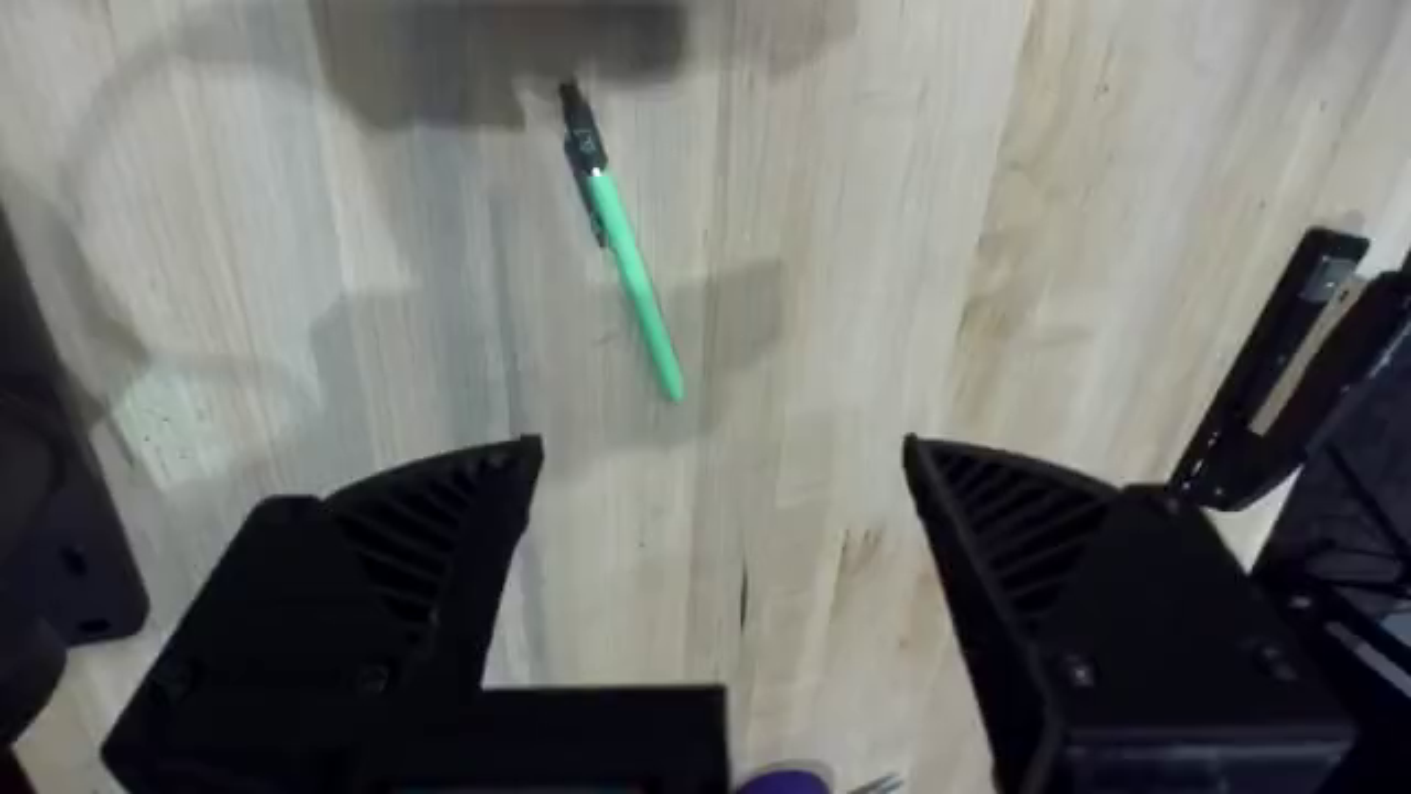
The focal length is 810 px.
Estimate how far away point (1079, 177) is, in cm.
39.3
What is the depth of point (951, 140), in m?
0.361
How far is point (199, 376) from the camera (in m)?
0.309
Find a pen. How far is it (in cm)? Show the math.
Location: (629, 279)
Endpoints: (562, 83), (672, 400)
Apparent size = sqrt((672 - 562)^2 + (400 - 83)^2) = 336 px
Actual size: about 14.2 cm
Distance = focal length * actual size / apparent size = 810 * 14.2 / 336 = 34.2 cm
